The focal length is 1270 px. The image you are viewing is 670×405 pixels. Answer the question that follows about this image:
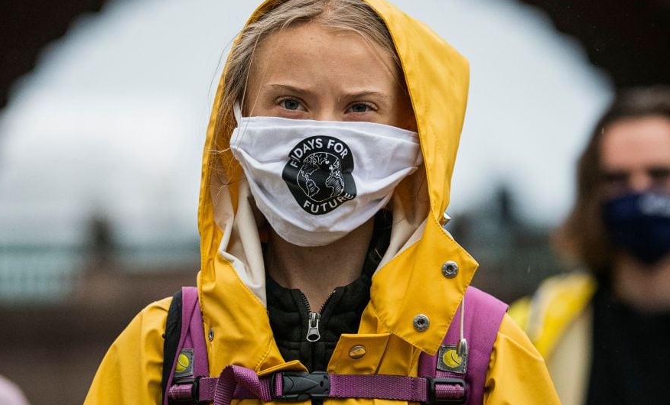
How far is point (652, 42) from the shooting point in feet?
34.5

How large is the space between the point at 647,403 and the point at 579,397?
7.1 inches

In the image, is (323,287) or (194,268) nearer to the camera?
(323,287)

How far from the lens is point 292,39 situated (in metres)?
2.40

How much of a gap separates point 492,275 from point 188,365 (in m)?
11.6

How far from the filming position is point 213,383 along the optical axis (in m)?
2.31

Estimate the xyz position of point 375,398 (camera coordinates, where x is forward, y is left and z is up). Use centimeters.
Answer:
(228, -7, -35)

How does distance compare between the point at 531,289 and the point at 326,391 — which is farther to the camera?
the point at 531,289

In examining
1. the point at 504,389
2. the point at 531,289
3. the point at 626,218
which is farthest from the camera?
the point at 531,289

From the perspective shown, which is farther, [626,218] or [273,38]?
[626,218]

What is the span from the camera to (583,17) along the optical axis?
4.66 metres

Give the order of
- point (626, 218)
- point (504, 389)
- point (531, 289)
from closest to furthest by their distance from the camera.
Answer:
1. point (504, 389)
2. point (626, 218)
3. point (531, 289)

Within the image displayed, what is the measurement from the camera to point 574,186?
403cm

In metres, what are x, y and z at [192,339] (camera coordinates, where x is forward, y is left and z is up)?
(2.38, 0.27, -0.26)

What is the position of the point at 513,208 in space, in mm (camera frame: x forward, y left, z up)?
(15425, -2158, -69)

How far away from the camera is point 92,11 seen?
12267 mm

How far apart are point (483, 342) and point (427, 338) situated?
0.13m

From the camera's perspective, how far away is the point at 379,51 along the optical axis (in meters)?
2.40

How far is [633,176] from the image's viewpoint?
12.6ft

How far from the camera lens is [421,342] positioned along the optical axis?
2.27 m

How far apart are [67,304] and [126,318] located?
0.68 m

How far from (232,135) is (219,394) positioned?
1.75 feet

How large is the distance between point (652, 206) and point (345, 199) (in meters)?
1.69
